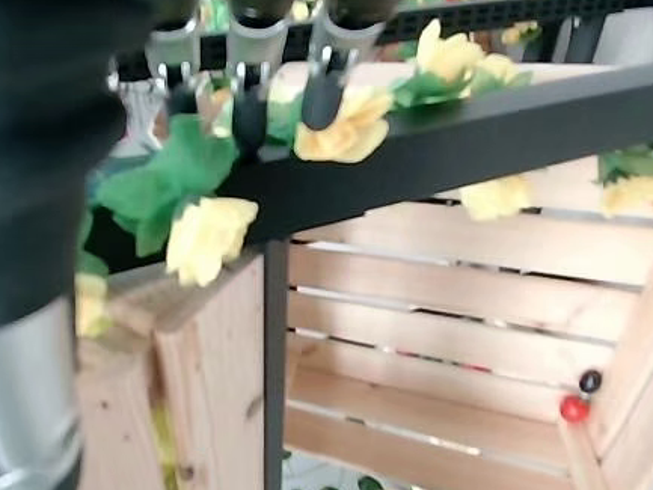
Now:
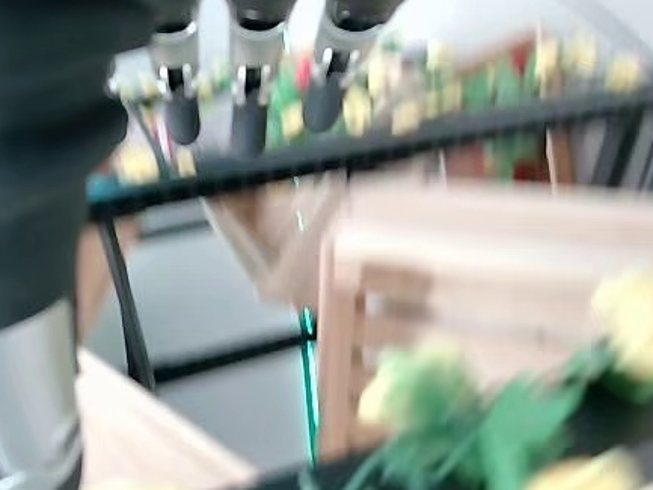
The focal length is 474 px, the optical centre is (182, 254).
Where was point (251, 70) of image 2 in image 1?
on the gripper
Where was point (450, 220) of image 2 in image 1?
hidden
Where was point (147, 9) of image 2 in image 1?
on the gripper
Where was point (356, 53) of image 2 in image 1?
on the gripper
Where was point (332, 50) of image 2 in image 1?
on the gripper
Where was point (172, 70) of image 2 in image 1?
on the gripper
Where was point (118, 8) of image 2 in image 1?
on the gripper
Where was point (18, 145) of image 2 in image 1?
on the gripper
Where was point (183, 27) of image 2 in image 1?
on the gripper
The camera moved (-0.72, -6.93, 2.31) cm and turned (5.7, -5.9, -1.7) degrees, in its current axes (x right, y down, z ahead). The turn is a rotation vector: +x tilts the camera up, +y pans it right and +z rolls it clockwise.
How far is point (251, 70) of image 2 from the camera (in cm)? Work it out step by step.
Match in image 1: it moves with the camera, so can't triangulate
Estimated depth ~ 15.8 cm
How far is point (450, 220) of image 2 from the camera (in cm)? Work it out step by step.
Match in image 1: hidden, so can't triangulate
Estimated depth ~ 43.3 cm
